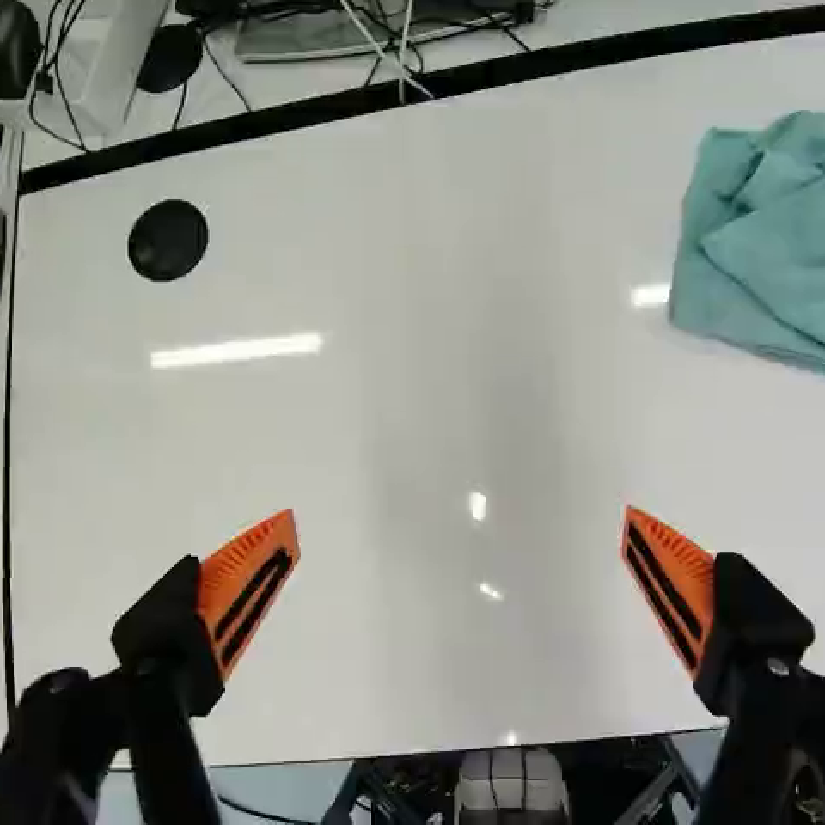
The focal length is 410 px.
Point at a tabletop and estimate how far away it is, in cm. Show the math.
Position in the image: (403, 446)
Opposite edges: (480, 95), (534, 740)
Size in the image = √((534 − 480)² + (740 − 95)²) = 647 px
Real size ≈ 58.6 cm
Depth = focal length × real size ÷ size in the image = 410 × 58.6 ÷ 647 = 37.1 cm
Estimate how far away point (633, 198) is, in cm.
37.5
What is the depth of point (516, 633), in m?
0.338
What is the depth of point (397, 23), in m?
0.403
